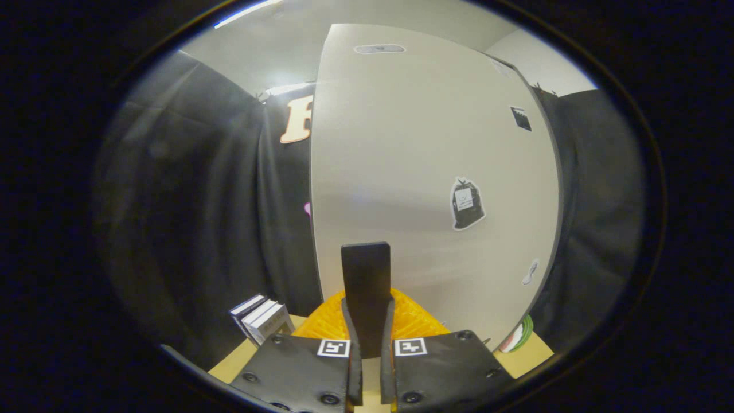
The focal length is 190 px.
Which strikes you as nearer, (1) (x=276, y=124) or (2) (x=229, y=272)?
(2) (x=229, y=272)

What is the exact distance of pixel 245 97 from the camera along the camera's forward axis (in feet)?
1.87

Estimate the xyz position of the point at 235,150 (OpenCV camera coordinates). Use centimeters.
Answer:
(-58.5, -31.1, 60.2)

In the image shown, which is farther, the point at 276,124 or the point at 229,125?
the point at 276,124

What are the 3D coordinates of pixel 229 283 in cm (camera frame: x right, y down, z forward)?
(-58.0, 32.5, 55.0)

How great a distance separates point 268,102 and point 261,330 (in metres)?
1.12

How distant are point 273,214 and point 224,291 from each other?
448 mm

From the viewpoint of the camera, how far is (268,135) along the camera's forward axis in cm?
71.4

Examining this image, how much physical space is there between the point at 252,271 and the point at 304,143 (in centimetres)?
67.7

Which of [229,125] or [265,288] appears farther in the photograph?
[265,288]

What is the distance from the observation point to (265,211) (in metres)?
0.73

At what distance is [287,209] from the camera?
0.72m

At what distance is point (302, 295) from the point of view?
73.8cm

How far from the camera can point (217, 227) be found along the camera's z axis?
538 mm

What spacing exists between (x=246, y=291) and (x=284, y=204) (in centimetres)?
48.3

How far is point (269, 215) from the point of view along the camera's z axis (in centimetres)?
73.6

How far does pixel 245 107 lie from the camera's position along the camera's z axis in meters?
0.60
